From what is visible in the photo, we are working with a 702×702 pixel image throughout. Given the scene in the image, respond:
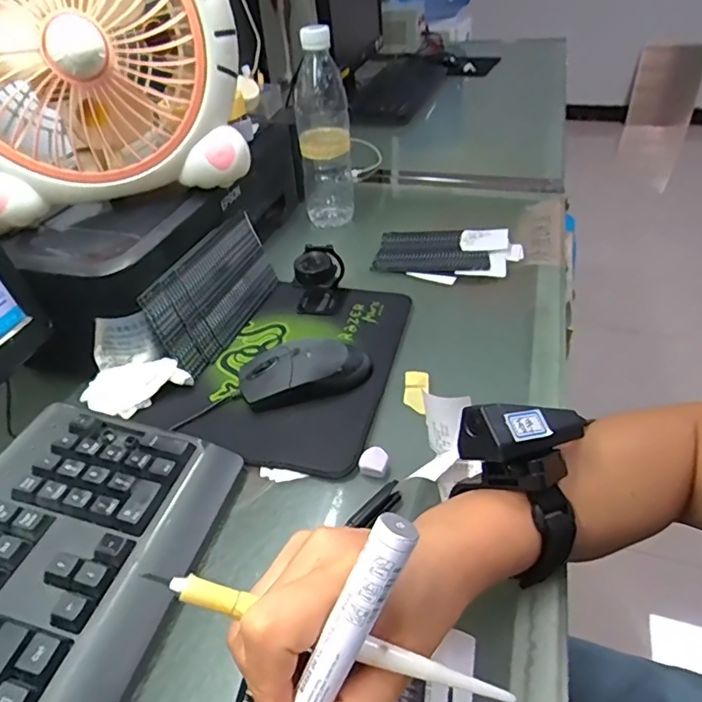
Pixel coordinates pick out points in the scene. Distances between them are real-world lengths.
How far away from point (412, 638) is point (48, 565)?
8.88 inches

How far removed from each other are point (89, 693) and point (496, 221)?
25.41 inches

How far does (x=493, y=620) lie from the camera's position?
0.304 meters

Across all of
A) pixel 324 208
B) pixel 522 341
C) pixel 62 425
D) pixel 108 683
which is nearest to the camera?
pixel 108 683

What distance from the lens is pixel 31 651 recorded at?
0.896ft

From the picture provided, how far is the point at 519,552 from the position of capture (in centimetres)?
26.2

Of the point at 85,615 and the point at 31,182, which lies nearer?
the point at 85,615

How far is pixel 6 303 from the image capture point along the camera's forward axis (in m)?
0.397

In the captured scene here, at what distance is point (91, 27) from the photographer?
1.237 feet

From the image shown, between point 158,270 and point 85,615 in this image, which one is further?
point 158,270

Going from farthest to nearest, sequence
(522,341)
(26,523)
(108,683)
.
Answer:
(522,341) > (26,523) > (108,683)

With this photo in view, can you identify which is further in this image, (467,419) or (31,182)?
(31,182)

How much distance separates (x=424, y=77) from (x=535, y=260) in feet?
3.274

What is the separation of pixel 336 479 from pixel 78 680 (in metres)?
0.189

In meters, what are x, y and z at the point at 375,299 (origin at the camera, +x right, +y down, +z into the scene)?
(0.027, -0.056, 0.570)

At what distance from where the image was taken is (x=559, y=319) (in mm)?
526

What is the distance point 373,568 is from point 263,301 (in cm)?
43.1

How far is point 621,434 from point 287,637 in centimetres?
25.5

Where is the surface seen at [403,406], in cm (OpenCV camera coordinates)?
(4.4, 4.7, 44.2)

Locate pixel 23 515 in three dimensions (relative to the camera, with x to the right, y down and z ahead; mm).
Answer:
(-208, 104, 331)

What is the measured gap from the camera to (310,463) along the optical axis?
1.281 ft

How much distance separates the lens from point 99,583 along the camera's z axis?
302mm

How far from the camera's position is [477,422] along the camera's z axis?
0.280m
